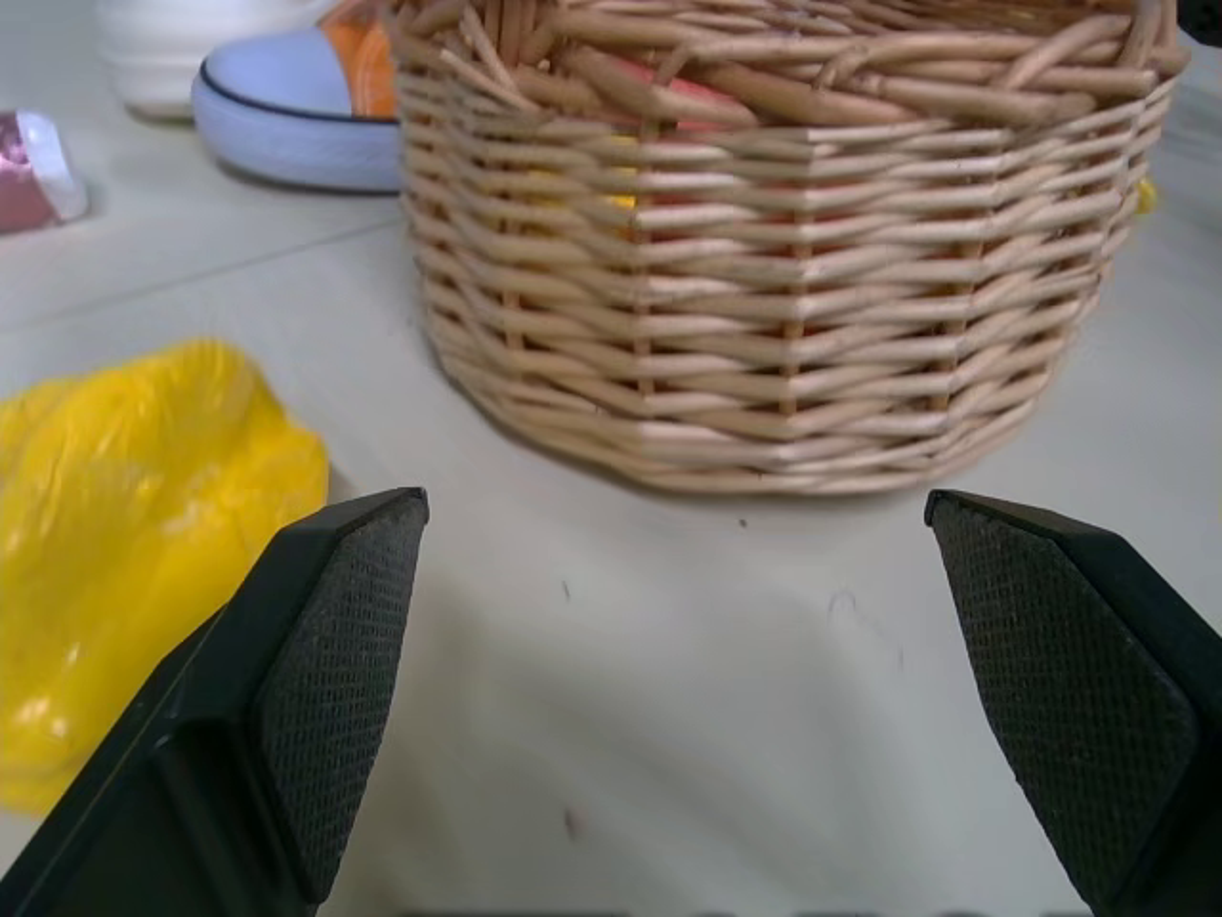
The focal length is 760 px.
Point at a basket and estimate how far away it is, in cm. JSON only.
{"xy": [749, 247], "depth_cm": 14.0}
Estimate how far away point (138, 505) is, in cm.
11.8
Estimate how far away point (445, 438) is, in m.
0.20
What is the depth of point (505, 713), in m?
0.14
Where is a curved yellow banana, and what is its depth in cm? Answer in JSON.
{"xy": [149, 472], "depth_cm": 12.0}
